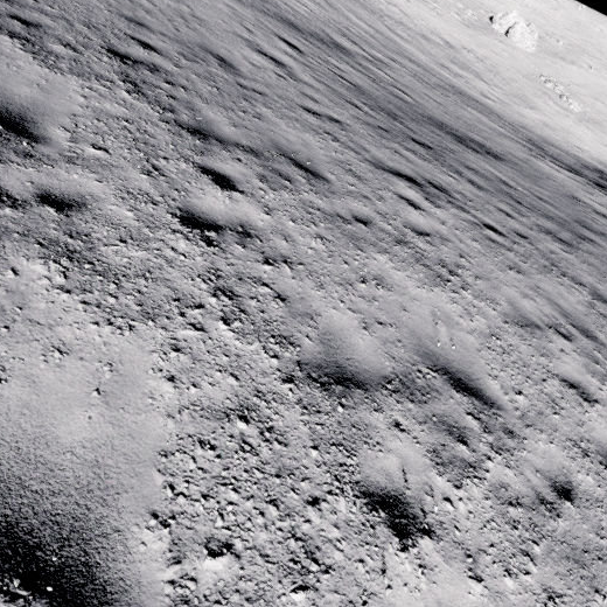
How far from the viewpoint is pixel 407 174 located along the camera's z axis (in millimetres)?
8531

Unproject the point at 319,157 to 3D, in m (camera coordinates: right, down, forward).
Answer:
(0.27, -2.72, 6.86)

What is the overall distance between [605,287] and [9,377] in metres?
11.5

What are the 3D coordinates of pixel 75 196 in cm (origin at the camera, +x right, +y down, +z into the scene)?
(-221, -103, 345)

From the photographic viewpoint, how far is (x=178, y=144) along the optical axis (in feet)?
16.0

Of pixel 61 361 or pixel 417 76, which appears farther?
pixel 417 76

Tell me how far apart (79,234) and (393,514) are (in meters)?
3.53

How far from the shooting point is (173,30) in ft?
26.0

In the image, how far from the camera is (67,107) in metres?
4.25

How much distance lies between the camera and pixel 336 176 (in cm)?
662

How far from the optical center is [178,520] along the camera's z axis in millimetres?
2298

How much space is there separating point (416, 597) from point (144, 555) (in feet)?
6.22

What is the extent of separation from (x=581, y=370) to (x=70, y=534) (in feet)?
22.4

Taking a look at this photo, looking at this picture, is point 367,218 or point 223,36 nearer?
point 367,218

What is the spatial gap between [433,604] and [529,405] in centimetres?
291

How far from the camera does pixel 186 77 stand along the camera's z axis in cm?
649

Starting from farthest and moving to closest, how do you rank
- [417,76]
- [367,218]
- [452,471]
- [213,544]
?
[417,76], [367,218], [452,471], [213,544]

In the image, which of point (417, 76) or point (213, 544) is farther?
point (417, 76)

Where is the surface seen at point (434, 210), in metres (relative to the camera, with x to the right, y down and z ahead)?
(2.64, -1.90, 7.70)

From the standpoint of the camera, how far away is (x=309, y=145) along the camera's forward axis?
277 inches

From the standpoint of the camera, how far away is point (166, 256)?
3525 millimetres

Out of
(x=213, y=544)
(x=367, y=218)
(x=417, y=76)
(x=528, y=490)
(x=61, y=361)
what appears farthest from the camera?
(x=417, y=76)

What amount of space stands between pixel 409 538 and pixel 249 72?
361 inches
